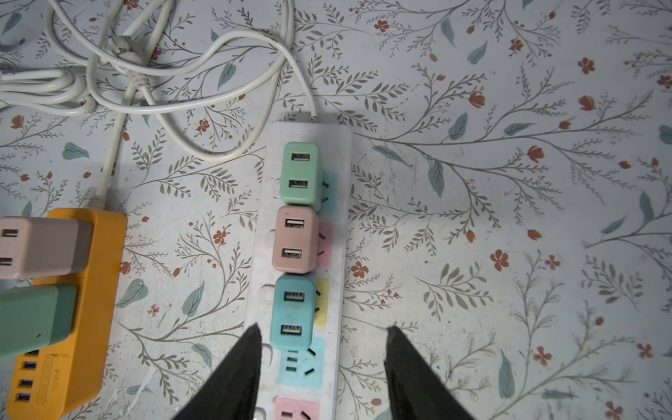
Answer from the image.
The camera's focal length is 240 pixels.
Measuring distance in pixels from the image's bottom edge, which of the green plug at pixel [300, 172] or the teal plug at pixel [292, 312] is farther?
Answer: the green plug
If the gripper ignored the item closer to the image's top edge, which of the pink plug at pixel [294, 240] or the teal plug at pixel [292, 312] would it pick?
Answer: the teal plug
